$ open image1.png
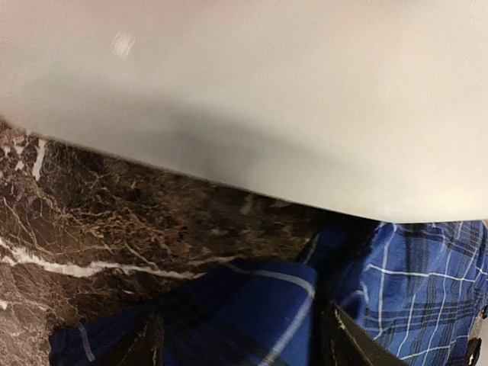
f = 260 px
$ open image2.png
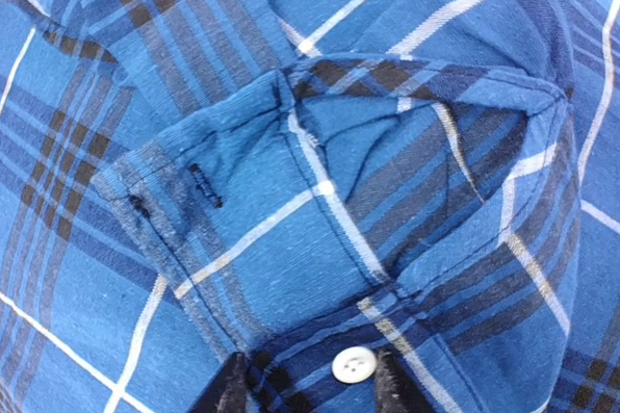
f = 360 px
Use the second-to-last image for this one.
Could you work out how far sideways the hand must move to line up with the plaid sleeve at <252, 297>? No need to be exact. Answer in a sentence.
That's 5 mm to the right.

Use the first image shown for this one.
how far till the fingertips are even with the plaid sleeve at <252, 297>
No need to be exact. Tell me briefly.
Roughly 31 mm ahead of the tips.

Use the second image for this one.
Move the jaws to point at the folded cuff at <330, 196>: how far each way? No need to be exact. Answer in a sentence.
Move 5 mm to the right and 45 mm up to align with the folded cuff at <330, 196>.

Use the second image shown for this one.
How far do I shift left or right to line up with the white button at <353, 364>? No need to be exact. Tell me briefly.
Maybe 11 mm to the right.

